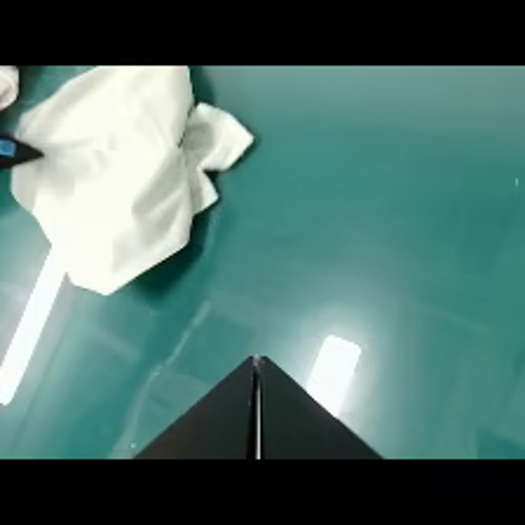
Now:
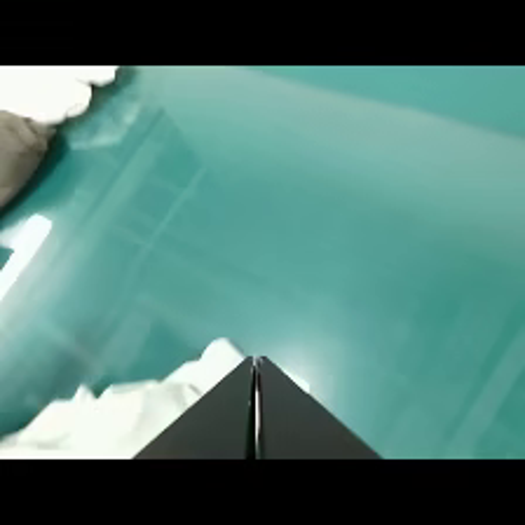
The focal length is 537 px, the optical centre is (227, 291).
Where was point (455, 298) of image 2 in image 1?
[446, 229]
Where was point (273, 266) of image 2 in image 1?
[234, 233]
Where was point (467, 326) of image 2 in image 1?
[465, 261]
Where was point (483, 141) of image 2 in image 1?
out of view
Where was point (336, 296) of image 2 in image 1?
[308, 254]
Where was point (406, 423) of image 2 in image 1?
[409, 390]
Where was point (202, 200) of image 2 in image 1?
hidden
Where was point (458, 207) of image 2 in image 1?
[434, 118]
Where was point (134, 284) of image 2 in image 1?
hidden
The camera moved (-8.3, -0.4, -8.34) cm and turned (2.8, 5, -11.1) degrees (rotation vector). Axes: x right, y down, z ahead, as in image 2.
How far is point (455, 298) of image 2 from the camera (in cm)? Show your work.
Same point in image 1: (446, 229)
Lens distortion: small
Corrected for the turn = (446, 229) rotated by (-2.8, -5, 11.1) degrees = (398, 294)
Disparity in x = 398 - 455 = -57 px
Pixels from centre = 398 - 227 = 171 px
Depth = (focal length * move right - pixels from centre * move ahead) / disparity = (537 * (-8.3) - 171 * (-8.34)) / (-57) = (-4457.1 - (-1426.14)) / (-57) = -3030.96 / (-57) = 53.2 cm
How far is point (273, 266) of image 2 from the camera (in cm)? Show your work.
Same point in image 1: (234, 233)
Lens distortion: small
Corrected for the turn = (234, 233) rotated by (-2.8, -5, 11.1) degrees = (196, 257)
Disparity in x = 196 - 273 = -77 px
Pixels from centre = 196 - 227 = -31 px
Depth = (focal length * move right - pixels from centre * move ahead) / disparity = (537 * (-8.3) - (-31) * (-8.34)) / (-77) = (-4457.1 - 258.54) / (-77) = -4715.64 / (-77) = 61.2 cm
